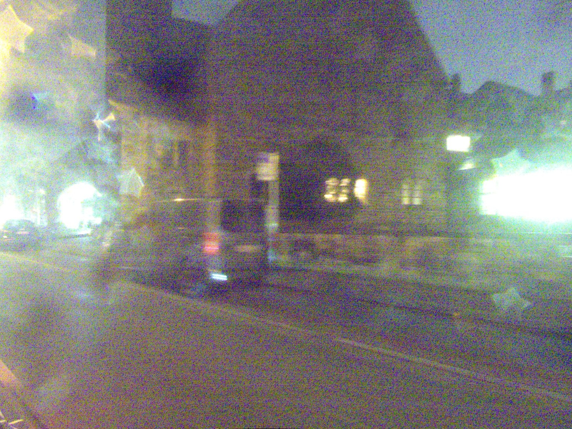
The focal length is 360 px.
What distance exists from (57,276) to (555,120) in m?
42.0

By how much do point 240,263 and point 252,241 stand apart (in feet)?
1.57

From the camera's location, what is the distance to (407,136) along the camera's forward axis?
76.8 feet

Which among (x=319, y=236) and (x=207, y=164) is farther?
(x=207, y=164)

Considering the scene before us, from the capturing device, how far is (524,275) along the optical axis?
21.7 ft

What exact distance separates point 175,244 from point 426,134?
21.7m

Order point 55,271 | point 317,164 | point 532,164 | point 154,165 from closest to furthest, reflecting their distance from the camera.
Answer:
point 55,271 < point 317,164 < point 154,165 < point 532,164

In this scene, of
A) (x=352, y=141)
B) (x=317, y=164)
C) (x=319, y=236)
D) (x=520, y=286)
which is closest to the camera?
(x=520, y=286)

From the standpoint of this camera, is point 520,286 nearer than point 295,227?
Yes

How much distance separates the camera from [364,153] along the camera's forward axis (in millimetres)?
21925

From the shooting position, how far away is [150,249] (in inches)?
286

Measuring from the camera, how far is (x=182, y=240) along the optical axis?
21.6 feet

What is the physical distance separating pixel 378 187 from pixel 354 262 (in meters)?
14.3

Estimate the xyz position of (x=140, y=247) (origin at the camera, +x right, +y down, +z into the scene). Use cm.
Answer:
(-318, 69, 767)

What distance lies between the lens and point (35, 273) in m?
9.84

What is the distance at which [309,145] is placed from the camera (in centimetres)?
1883

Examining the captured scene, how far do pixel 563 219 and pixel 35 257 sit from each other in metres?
28.0

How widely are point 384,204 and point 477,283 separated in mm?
15815

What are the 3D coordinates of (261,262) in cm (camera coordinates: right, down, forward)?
(-47, 89, 682)

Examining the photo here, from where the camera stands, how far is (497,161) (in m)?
24.8

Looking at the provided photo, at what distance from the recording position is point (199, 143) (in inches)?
783

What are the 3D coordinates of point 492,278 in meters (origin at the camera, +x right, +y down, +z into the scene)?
(3.87, 1.17, 6.90)

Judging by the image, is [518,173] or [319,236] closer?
[319,236]
